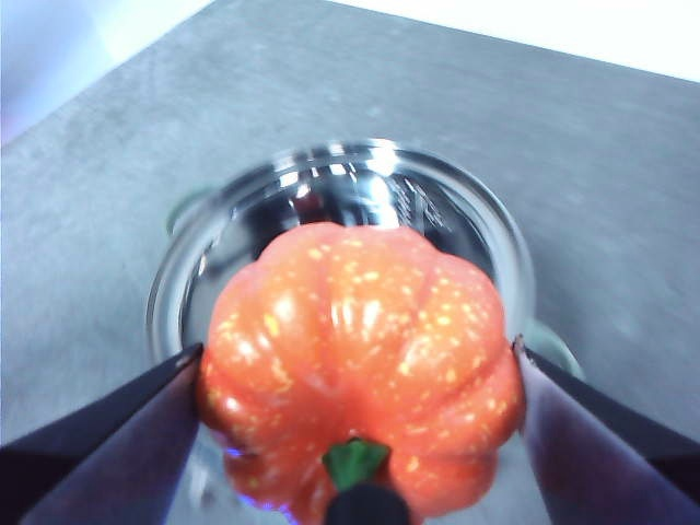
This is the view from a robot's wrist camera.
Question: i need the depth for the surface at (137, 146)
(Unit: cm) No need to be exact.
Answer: 65cm

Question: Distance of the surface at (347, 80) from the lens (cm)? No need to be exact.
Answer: 67cm

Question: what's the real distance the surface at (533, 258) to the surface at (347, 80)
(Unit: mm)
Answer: 373mm

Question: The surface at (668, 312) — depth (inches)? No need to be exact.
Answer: 16in

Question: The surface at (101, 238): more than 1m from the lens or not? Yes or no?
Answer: No

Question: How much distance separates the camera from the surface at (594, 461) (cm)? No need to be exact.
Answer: 10cm

